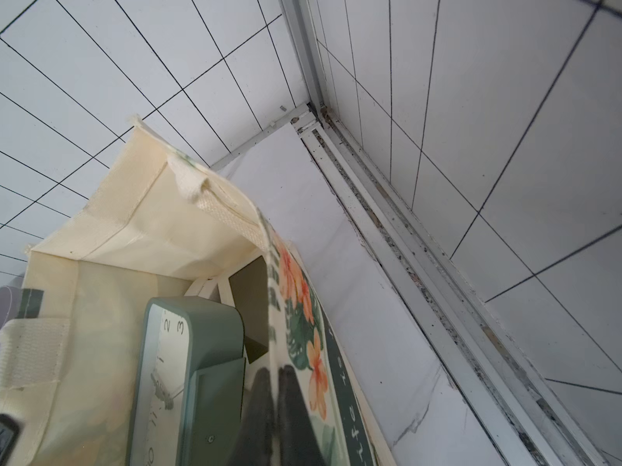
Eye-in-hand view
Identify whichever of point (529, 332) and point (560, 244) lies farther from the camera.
point (529, 332)

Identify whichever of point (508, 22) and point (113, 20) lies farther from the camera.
point (113, 20)

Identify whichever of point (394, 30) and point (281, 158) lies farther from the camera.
point (281, 158)

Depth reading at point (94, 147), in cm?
37.9 centimeters

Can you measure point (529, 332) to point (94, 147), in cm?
60.4 centimeters

